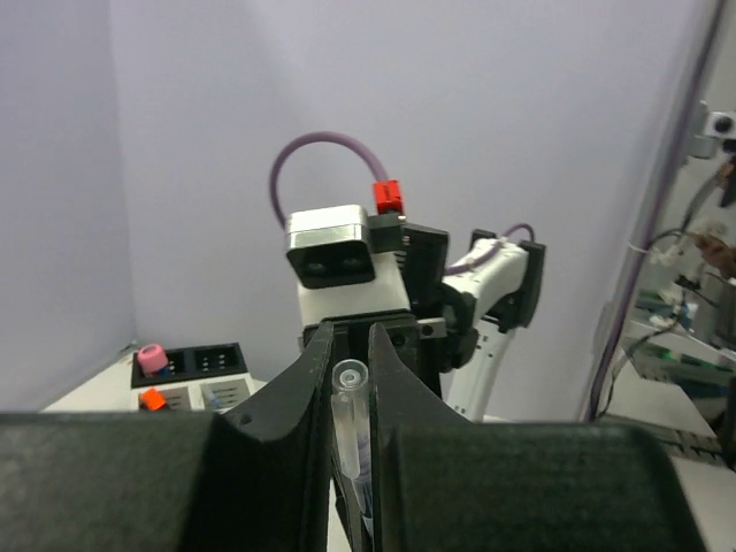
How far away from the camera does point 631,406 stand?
1057 mm

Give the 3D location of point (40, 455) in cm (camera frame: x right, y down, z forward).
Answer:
(-2.4, 1.3, 3.2)

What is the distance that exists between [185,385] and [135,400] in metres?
0.077

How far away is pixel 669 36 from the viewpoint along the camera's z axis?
0.672 metres

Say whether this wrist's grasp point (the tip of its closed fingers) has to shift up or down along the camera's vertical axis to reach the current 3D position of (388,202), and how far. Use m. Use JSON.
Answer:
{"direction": "up", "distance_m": 0.064}

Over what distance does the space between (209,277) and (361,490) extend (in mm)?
916

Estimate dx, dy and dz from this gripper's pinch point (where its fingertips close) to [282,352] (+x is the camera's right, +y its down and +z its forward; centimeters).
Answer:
(-20.3, 14.1, 87.2)

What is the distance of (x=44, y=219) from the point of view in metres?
0.812

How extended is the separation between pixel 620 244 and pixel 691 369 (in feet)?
2.383

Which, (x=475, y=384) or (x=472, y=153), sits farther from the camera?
(x=472, y=153)

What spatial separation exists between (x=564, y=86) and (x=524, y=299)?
395 mm

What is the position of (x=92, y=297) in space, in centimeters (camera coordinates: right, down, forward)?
(-60.8, 3.8, 95.6)

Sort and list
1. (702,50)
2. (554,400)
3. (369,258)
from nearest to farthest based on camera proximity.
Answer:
(369,258) → (702,50) → (554,400)

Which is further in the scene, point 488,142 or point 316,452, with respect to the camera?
point 488,142

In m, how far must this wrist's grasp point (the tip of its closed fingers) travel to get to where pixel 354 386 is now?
0.014

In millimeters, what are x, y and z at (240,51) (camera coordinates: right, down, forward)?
(-252, -429, 836)

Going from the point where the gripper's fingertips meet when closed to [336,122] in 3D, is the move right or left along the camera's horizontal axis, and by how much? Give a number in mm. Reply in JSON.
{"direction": "left", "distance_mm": 64}

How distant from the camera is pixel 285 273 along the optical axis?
37.63 inches

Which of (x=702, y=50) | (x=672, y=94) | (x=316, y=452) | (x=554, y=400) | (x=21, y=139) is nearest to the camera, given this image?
(x=316, y=452)

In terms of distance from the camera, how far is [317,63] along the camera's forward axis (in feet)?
2.653

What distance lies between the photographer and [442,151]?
803 mm

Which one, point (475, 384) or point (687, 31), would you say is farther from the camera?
point (687, 31)

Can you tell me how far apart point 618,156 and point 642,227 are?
12.4cm

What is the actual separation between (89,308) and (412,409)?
3.507 ft

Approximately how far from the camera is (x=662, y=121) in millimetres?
708

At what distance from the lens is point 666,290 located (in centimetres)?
176.0

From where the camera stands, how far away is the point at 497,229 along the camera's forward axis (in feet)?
2.695
